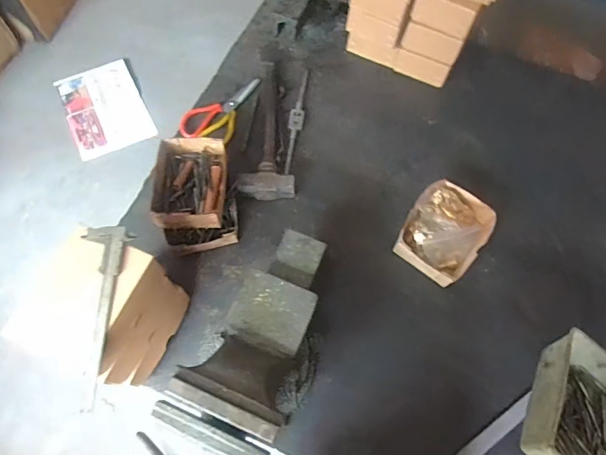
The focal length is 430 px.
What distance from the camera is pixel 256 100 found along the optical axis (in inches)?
37.35

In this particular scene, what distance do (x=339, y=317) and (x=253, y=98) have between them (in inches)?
19.98

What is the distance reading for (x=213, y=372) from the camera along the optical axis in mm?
557

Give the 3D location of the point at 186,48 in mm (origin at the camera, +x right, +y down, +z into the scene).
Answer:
(-468, -718, 1738)

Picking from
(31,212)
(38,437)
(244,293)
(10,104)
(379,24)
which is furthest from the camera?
(10,104)

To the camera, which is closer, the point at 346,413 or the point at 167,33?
the point at 346,413

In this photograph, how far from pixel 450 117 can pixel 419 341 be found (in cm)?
48.4

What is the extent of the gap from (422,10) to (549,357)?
67.5cm

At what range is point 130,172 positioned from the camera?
5.327ft

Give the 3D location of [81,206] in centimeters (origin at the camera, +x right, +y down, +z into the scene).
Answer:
(-79.3, -7.4, 155.2)

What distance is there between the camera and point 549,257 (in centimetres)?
87.2

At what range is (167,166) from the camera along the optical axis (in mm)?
790

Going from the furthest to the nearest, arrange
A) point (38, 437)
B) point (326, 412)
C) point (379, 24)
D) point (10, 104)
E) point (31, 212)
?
point (10, 104) → point (31, 212) → point (38, 437) → point (379, 24) → point (326, 412)

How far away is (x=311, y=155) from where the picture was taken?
2.922 ft

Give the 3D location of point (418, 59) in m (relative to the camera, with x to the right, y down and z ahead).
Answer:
(0.255, -0.372, 0.962)

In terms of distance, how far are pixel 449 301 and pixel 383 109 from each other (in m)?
0.442

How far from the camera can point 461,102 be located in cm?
103.5

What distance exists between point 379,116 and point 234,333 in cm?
59.5

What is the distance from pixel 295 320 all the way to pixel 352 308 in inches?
8.37

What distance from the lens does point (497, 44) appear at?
6.219ft

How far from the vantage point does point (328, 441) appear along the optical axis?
70.9 centimetres

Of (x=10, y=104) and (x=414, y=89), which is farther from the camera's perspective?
(x=10, y=104)
